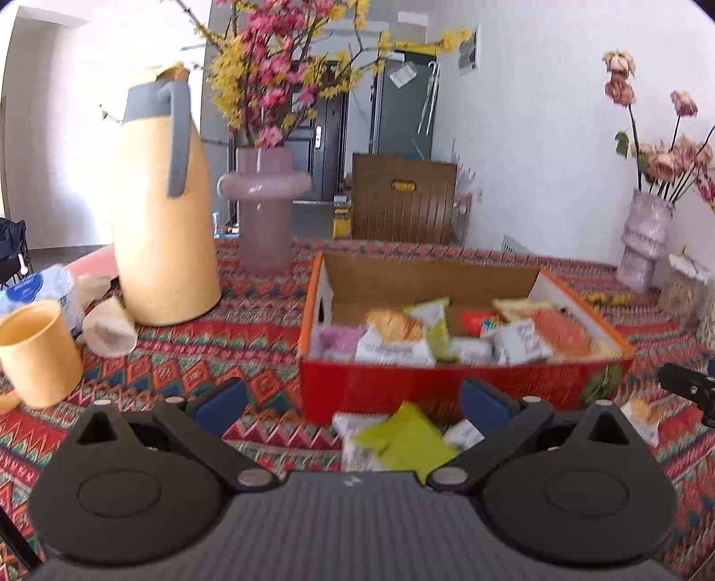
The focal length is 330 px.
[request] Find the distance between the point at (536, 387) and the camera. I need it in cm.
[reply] 24.2 centimeters
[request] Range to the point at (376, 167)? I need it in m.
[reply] 1.167 meters
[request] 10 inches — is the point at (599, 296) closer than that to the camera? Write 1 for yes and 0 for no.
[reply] 0
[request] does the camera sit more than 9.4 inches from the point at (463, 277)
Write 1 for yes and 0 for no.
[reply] 1
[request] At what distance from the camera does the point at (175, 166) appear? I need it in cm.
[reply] 27.6 centimeters
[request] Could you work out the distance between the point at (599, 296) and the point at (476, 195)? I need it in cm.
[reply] 159.2 centimeters
